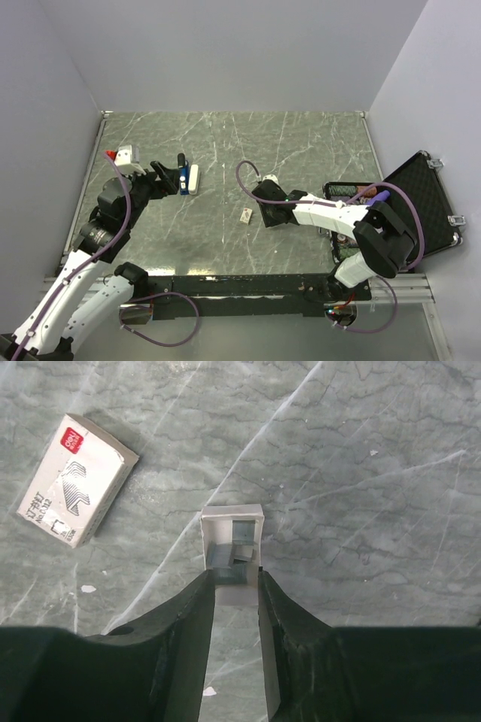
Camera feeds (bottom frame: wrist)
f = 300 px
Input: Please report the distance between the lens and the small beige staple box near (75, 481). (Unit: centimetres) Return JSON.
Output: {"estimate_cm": 12.8}
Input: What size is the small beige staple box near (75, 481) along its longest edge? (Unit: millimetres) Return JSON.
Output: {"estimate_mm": 54}
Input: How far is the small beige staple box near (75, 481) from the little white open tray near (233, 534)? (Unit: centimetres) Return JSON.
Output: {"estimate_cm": 7.7}
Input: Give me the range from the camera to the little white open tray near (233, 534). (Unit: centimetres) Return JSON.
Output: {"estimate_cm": 15.7}
